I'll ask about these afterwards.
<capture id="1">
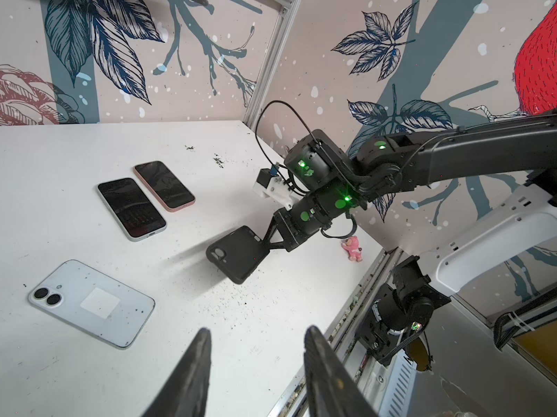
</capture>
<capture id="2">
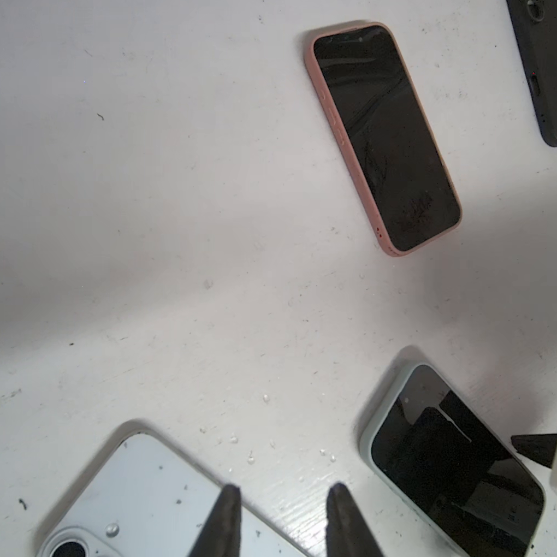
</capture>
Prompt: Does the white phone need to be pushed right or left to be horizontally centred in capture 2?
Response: Left

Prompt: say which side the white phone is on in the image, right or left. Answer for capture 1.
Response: Left

